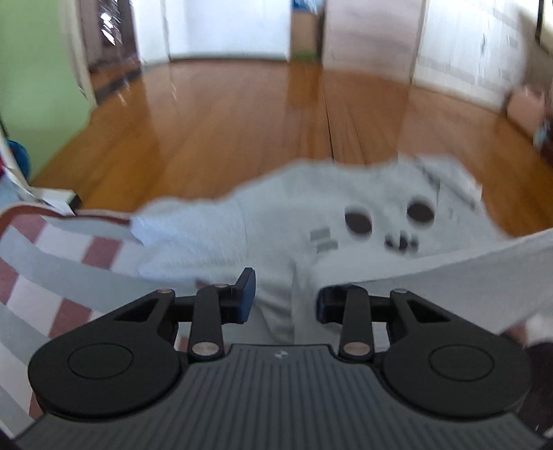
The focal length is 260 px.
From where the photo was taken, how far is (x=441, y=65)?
900 millimetres

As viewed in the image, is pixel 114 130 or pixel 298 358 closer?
pixel 298 358

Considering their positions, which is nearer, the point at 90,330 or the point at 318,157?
the point at 90,330

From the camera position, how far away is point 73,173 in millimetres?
490

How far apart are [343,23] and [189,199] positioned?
1043 millimetres

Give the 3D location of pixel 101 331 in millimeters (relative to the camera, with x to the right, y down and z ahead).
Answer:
(-58, 35, 61)

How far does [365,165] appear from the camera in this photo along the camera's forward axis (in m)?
0.520

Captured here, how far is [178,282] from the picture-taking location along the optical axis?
0.319m

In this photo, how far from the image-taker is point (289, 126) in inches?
24.14

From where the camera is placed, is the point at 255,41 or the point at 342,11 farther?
the point at 255,41

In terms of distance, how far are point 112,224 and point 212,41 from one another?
3.949 ft

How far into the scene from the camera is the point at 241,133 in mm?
586

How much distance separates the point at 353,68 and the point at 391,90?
0.257 meters

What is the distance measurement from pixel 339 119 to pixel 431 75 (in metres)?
0.774

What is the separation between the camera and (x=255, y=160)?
51.4cm

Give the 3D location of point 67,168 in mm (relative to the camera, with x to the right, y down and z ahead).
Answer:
(-588, -146, 505)

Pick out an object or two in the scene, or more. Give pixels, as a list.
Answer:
- checked blanket (41, 263)

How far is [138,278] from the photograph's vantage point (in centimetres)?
32.1
